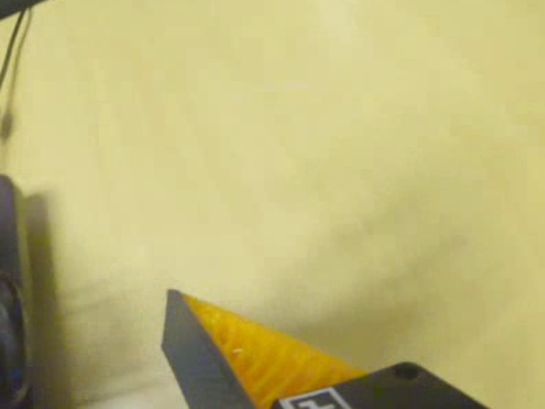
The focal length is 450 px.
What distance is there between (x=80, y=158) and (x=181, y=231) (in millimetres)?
118

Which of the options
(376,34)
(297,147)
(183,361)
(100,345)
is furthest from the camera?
(376,34)

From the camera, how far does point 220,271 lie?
28.3 centimetres

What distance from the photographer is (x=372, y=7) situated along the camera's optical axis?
39.5cm

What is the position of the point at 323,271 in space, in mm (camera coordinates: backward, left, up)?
(-279, -35, -47)

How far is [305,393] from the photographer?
0.342ft

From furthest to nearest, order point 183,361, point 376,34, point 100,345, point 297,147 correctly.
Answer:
point 376,34 → point 297,147 → point 100,345 → point 183,361

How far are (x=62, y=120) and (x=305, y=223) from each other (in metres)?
0.237

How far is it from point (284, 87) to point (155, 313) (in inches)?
8.61

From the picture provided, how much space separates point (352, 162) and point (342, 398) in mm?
239

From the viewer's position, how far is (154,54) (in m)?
0.385

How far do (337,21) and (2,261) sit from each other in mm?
364

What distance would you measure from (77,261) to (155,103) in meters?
0.165

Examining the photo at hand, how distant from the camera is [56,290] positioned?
0.906ft

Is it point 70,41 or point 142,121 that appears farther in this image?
point 70,41

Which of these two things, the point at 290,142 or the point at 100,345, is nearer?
the point at 100,345

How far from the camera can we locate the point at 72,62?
39.0 centimetres

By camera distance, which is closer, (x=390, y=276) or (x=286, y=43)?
(x=390, y=276)

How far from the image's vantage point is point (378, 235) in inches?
11.32

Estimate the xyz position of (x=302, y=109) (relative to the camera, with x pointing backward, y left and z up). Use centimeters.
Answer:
(-34.2, -2.6, 8.1)

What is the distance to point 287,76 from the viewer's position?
36.0 cm

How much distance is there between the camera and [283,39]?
0.382m

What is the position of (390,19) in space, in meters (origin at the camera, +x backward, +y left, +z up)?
(-0.385, -0.132, 0.180)
